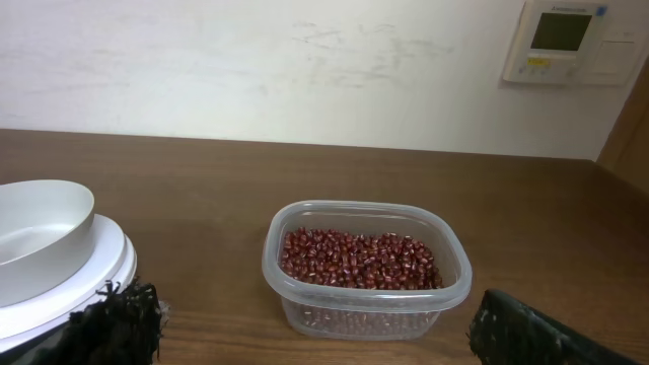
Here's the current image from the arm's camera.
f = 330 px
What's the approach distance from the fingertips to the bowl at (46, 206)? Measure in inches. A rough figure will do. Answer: roughly 8 inches
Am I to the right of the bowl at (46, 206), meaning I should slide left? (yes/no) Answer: yes
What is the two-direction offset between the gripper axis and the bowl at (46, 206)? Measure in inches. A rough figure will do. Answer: 10 inches to the left and 3 inches down
